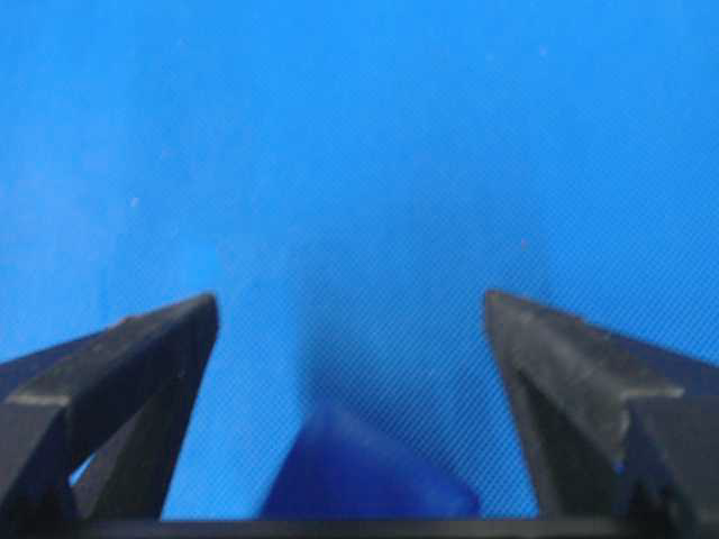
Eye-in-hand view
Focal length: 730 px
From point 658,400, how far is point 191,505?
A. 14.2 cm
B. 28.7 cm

A

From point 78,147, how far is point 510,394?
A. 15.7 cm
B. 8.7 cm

A

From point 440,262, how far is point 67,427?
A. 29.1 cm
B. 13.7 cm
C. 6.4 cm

B

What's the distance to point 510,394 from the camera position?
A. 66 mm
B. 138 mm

B

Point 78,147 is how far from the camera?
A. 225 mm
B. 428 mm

A

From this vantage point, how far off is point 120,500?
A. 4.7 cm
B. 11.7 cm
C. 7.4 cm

B

